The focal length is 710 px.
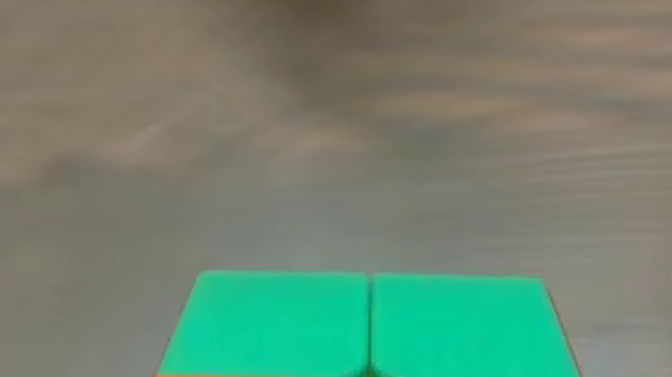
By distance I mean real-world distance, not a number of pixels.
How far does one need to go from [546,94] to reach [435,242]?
7.1 cm

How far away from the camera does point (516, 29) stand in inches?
10.76

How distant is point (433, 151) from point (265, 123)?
2.58 inches

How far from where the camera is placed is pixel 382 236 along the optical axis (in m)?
0.275

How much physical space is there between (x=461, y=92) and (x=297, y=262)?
0.091 m

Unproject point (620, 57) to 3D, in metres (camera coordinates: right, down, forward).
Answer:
(0.109, -0.050, 0.272)

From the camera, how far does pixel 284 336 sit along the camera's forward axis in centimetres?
8.5

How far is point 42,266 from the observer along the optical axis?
279 mm

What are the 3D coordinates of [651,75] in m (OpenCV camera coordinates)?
(0.121, -0.043, 0.272)

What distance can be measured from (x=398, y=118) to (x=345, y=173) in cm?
2.9

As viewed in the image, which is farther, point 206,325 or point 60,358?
point 60,358

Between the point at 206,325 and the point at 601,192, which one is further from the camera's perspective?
the point at 601,192

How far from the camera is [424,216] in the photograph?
27.4 centimetres

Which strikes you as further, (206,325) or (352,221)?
(352,221)

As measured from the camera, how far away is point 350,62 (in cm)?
27.6

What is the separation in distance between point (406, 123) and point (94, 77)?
0.398 ft

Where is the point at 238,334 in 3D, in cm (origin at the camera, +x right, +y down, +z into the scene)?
(-1.2, 1.8, 8.5)

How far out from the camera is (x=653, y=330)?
271 mm

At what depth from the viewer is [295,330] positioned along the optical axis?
0.086m

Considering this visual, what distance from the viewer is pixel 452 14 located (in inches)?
10.80

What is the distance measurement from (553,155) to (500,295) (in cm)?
19.2
